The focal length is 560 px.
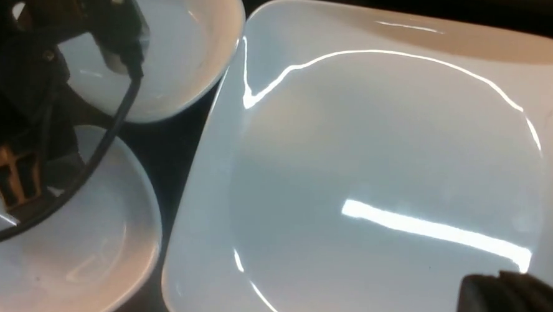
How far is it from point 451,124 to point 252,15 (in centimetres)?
15.5

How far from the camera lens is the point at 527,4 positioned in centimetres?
36.8

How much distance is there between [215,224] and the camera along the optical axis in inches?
14.74

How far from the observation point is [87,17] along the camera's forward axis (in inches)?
11.63

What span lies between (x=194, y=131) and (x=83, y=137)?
3.24 inches

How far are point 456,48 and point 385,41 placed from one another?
47 mm

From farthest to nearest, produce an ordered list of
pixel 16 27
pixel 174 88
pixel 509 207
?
pixel 174 88 → pixel 509 207 → pixel 16 27

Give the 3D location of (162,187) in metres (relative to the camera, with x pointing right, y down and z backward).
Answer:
(-0.078, 0.022, -0.392)

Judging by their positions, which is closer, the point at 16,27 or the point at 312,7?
the point at 16,27

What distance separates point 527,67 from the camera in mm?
367

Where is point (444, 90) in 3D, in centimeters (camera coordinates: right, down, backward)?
(11.3, -4.4, -37.8)

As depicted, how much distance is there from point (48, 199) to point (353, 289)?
18.9 cm

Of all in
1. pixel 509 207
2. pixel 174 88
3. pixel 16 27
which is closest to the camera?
pixel 16 27

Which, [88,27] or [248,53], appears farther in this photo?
[248,53]

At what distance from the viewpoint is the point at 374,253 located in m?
0.353

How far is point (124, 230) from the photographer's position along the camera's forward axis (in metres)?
0.385

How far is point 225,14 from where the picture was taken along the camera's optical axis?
40.2cm

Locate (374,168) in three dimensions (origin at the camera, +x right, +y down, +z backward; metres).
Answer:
(0.064, 0.008, -0.369)

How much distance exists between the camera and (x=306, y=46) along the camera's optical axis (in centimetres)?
40.0

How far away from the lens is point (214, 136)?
391 millimetres

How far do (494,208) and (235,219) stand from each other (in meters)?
0.165

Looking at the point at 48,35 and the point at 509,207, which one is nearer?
the point at 48,35

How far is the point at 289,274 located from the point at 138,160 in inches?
5.25
